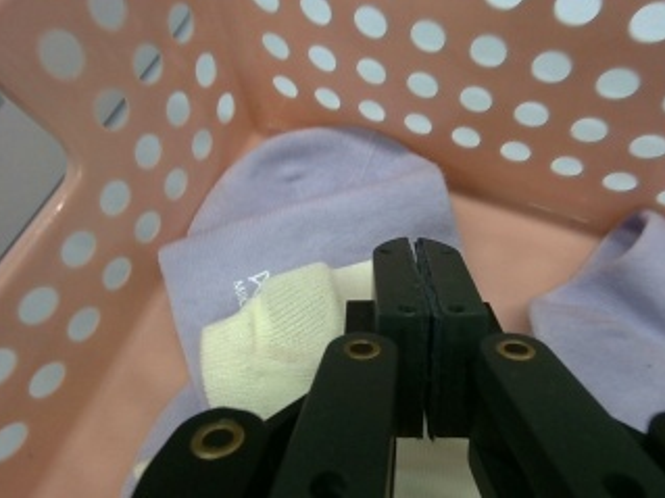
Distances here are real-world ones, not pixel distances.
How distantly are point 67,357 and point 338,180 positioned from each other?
8.7 centimetres

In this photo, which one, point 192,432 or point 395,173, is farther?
point 395,173

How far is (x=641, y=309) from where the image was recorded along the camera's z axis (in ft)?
0.36

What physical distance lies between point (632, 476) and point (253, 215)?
0.383 ft

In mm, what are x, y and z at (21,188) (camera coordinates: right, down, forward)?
(-67, -13, 104)

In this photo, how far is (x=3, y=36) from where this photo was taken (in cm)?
8.6

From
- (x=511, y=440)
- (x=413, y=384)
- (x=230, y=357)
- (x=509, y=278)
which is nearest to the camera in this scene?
(x=511, y=440)

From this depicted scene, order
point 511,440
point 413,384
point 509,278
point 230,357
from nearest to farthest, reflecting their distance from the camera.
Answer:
1. point 511,440
2. point 413,384
3. point 230,357
4. point 509,278

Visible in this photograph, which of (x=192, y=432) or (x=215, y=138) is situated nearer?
(x=192, y=432)

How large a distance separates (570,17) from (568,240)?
70 millimetres

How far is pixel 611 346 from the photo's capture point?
10.4cm

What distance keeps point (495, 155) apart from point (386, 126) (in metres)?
0.03

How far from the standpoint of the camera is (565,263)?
133 millimetres

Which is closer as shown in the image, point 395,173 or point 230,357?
point 230,357

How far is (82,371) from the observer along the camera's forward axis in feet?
0.41

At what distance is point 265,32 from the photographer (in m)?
0.13

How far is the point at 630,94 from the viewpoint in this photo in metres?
0.10

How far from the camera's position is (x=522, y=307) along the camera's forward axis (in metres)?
0.13

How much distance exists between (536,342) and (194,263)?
9.4cm

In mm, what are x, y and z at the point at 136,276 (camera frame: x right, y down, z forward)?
(-55, 8, 132)

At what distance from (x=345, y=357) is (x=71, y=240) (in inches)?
3.03

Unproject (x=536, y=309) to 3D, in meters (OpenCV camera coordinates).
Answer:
(0.053, 0.016, 0.112)

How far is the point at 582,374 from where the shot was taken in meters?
0.10
